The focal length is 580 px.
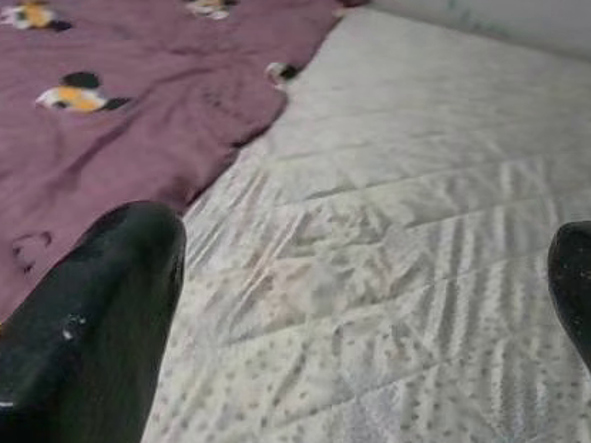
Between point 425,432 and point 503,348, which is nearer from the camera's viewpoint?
point 425,432

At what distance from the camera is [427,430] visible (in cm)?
51.9

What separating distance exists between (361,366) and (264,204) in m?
0.270

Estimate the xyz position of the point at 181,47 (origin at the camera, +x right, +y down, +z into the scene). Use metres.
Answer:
(-0.206, -0.316, 1.056)

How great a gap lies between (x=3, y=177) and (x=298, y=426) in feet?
1.484

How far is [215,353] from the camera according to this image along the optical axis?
56.4cm

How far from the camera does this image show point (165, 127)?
0.835 metres

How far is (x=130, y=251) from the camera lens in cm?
8.1

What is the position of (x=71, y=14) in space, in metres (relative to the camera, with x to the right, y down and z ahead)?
(-0.422, -0.392, 1.111)

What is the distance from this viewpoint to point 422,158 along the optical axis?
0.886 meters

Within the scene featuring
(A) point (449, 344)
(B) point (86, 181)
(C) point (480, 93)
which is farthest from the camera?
(C) point (480, 93)

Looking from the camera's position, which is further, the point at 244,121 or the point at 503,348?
the point at 244,121

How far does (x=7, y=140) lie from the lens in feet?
2.536

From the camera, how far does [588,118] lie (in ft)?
3.571

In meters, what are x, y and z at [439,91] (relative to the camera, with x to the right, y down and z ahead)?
(0.278, -0.251, 1.095)

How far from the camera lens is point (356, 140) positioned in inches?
35.87

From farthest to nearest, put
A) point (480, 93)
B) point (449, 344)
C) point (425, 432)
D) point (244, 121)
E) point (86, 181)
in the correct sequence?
point (480, 93), point (244, 121), point (86, 181), point (449, 344), point (425, 432)

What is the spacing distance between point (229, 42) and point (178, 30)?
0.100 metres

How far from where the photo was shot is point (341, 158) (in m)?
0.859

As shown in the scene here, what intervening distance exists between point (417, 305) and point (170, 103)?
0.491 metres

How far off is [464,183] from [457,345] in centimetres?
32.1

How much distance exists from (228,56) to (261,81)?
11.3 centimetres

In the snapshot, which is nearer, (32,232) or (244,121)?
(32,232)
